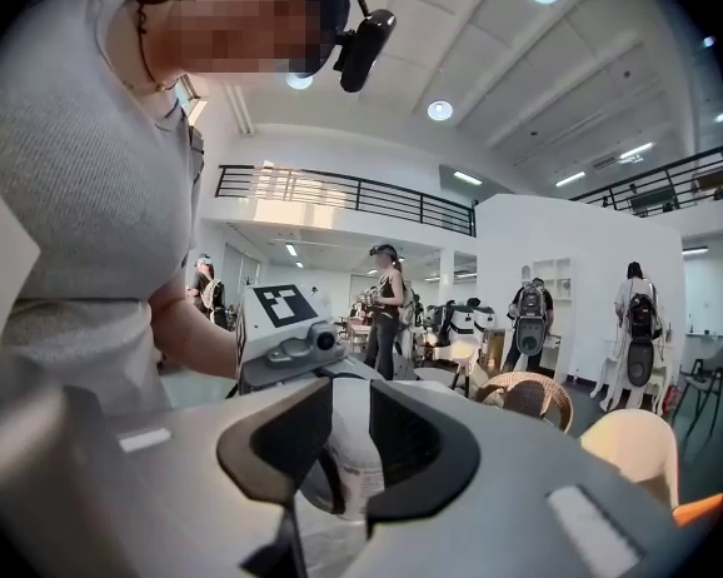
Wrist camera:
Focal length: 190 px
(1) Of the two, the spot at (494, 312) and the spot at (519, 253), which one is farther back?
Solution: spot at (494, 312)
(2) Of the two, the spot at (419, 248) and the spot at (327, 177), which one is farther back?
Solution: spot at (419, 248)
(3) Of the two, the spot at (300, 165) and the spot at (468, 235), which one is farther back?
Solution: spot at (468, 235)
